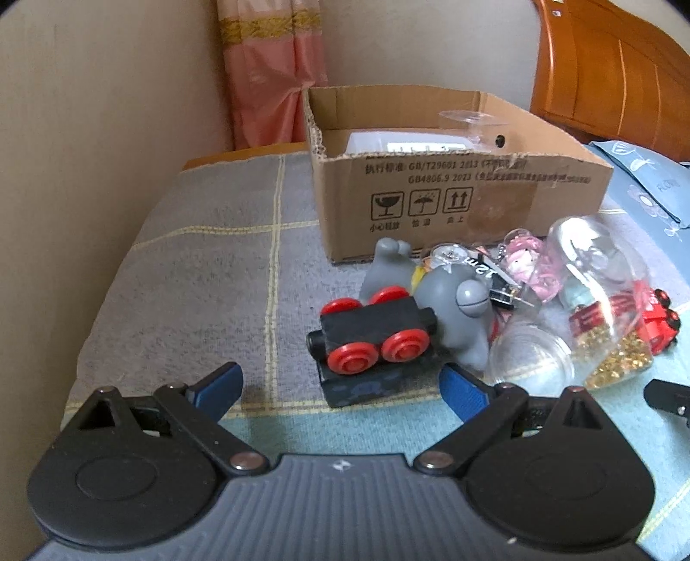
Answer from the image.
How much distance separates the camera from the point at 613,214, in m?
The camera is 0.268 meters from the point at 613,214.

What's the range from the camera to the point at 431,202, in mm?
185 millimeters.

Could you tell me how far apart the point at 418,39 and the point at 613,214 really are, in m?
Best guess: 0.810 meters.

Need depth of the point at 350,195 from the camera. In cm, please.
I'd say 17.3 centimeters.

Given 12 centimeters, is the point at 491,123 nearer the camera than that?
No

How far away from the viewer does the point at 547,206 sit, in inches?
It's roughly 7.9 inches from the lens.

